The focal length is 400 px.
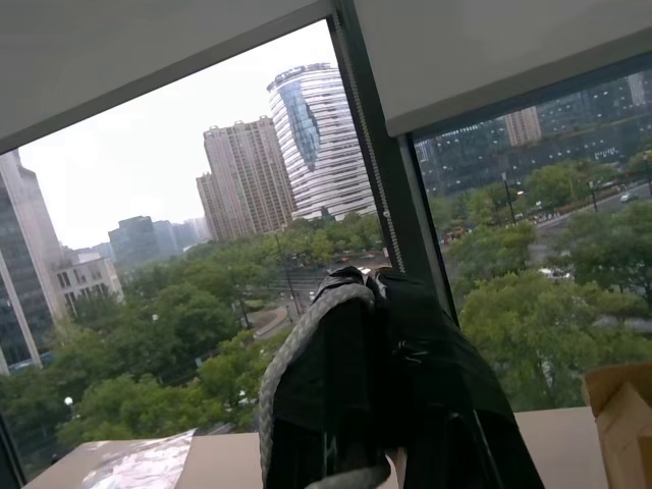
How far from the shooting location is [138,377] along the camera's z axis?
1.012 m

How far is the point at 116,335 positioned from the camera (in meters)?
1.013

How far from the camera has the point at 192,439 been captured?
701 mm

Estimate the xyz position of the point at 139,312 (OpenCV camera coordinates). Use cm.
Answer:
(-45.1, 16.7, 98.9)

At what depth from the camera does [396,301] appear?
0.073 meters

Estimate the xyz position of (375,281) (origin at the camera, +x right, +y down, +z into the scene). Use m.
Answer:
(0.011, 0.007, 0.081)

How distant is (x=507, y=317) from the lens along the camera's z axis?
0.767 metres

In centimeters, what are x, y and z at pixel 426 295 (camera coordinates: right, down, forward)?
(2.0, 1.0, 7.5)

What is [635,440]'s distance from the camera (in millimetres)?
247

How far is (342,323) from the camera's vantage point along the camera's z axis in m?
0.068

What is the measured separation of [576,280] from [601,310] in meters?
0.067

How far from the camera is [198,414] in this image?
970 mm

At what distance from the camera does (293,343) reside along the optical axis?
0.228 ft

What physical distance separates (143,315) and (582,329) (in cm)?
95.5
